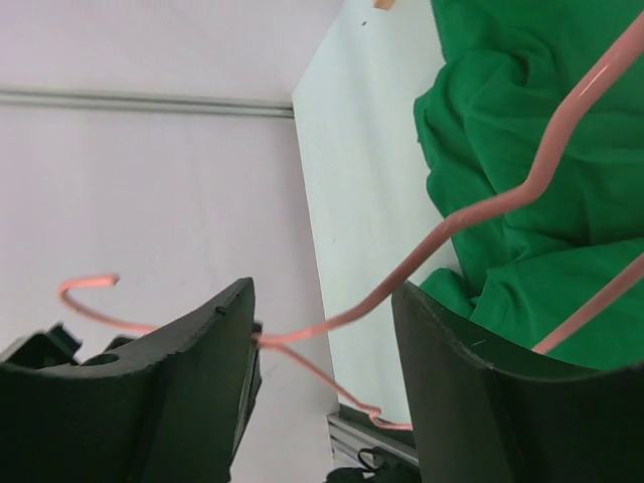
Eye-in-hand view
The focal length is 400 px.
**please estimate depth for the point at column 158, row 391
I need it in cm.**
6.7 cm.

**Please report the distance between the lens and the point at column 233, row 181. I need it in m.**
0.907 m.

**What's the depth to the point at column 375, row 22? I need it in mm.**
581 mm.

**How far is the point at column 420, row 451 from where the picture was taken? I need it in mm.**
109 mm.

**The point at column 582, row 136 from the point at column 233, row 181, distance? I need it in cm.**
74.4 cm.

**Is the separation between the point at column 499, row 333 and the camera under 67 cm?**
Yes.

